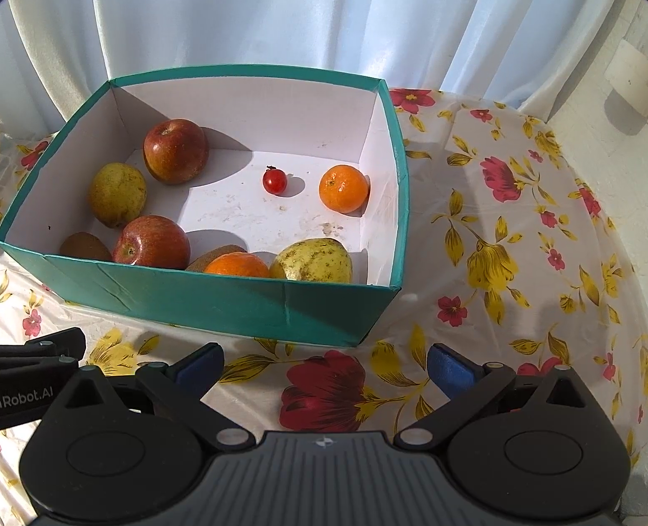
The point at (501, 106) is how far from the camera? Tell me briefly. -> 17.4 inches from the camera.
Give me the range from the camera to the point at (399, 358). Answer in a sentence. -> That's 9.1 inches.
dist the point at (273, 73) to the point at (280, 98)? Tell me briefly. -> Roughly 1.1 inches.
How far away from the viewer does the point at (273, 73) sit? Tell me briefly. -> Around 9.5 inches.
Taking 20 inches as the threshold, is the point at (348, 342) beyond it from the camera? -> No.
